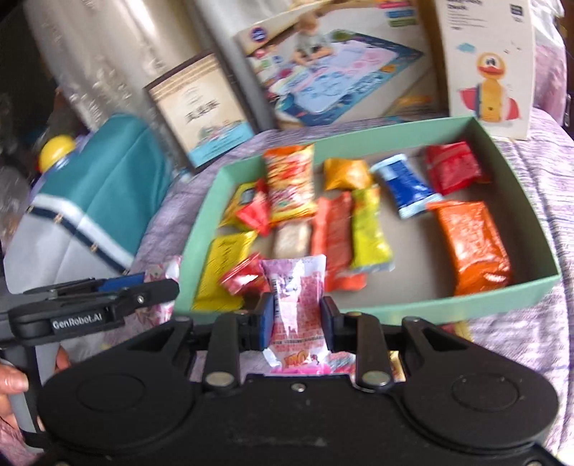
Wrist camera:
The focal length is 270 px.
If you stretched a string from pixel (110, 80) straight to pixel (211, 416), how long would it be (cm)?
65.5

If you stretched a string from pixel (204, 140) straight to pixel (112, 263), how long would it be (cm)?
30.8

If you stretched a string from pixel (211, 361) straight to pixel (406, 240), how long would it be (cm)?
24.8

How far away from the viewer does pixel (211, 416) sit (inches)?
1.7

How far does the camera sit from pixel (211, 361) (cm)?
6.2

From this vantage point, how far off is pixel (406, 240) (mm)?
266

